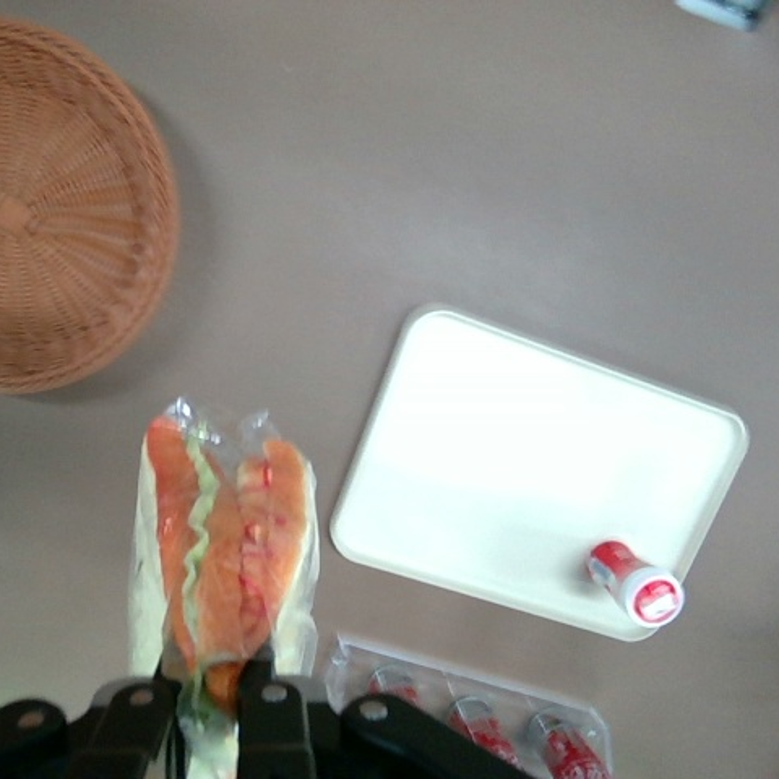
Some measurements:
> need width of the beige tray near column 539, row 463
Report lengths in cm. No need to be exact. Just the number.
27
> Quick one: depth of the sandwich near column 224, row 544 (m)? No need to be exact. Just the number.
0.16
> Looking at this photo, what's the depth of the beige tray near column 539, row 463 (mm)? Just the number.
632
